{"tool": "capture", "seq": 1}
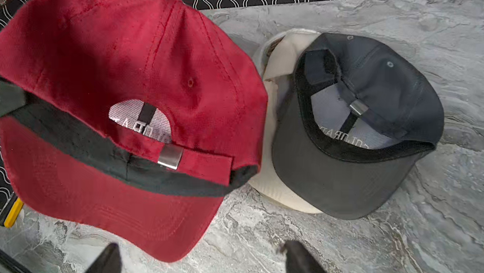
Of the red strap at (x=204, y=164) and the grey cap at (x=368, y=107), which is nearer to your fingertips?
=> The red strap is the closer one.
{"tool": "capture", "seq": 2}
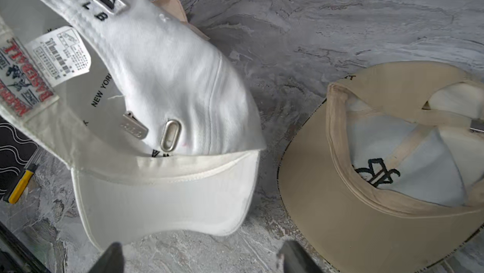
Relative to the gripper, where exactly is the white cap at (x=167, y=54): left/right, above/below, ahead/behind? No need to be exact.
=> Looks like 3 centimeters to the left, 4 centimeters up and 12 centimeters forward.
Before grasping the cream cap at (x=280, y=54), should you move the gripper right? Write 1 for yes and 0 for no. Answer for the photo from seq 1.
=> 1
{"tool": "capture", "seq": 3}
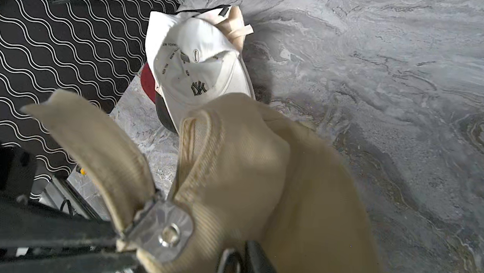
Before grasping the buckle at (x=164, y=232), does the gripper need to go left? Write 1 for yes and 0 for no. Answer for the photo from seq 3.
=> 1
